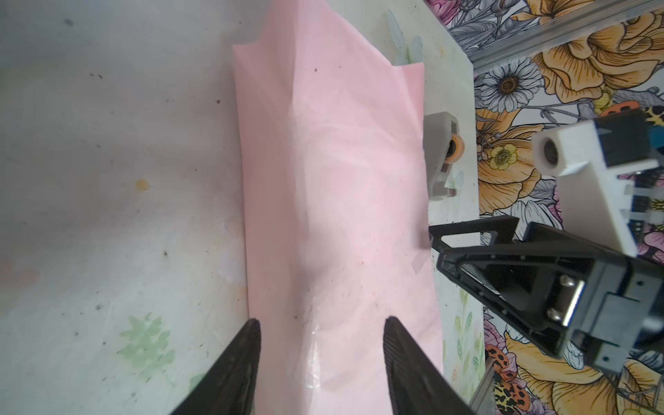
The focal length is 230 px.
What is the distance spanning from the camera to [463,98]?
52.4cm

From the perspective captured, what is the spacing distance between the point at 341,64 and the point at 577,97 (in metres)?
0.676

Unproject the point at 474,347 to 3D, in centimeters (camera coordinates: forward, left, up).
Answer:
(51.2, -33.3, -30.4)

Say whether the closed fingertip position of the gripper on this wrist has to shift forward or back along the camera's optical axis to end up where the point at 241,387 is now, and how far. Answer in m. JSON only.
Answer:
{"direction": "back", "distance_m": 0.021}

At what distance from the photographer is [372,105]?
0.142 m

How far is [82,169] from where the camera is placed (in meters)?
0.116

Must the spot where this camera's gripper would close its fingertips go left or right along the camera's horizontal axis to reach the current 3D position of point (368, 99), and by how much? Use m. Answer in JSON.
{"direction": "right", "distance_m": 0.028}

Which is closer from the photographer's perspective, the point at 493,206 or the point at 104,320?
the point at 104,320

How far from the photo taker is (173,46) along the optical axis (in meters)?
0.144

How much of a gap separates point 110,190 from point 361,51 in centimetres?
15.5

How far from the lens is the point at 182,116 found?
5.74 inches

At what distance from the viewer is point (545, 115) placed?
54.1 centimetres

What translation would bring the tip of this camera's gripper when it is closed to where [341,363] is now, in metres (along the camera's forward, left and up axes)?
(0.029, -0.010, -0.030)

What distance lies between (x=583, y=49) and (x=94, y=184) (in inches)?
32.43

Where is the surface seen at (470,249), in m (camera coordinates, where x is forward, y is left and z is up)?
(0.164, -0.103, -0.033)

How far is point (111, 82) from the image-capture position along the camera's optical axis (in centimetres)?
12.4

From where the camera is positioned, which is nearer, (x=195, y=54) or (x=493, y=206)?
(x=195, y=54)

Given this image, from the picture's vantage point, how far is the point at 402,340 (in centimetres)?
8.3

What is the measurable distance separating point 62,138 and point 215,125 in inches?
2.87

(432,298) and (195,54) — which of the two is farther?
(432,298)

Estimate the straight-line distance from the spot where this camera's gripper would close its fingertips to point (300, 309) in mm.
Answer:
23

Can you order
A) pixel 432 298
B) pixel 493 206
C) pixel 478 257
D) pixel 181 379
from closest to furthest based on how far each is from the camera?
pixel 181 379 → pixel 478 257 → pixel 432 298 → pixel 493 206

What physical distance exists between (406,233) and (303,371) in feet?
0.348

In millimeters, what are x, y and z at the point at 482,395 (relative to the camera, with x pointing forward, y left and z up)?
(542, -371, -426)

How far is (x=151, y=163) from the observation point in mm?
135

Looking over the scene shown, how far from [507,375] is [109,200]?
85.3 cm

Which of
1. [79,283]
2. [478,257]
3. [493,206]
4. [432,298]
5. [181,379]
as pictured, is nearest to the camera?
[79,283]
